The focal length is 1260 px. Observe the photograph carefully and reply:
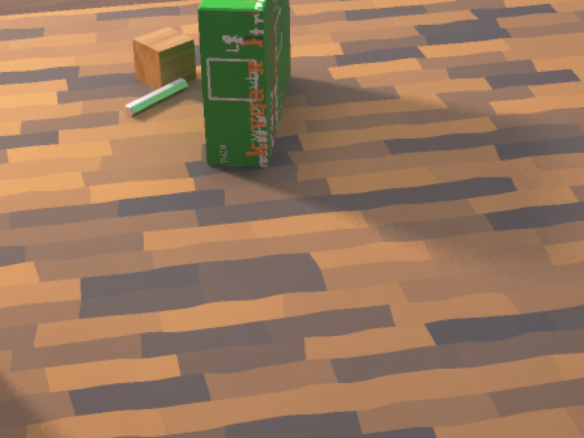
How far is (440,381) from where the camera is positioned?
413mm

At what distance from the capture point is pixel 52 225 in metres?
0.50

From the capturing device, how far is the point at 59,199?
515mm

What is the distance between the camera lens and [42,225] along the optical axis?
1.633 ft

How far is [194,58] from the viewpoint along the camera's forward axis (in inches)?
23.63

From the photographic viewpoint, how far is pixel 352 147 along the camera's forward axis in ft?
1.80

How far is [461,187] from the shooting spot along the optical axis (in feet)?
1.70

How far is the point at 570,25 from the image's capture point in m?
0.65

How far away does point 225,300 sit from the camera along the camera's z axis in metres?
0.45
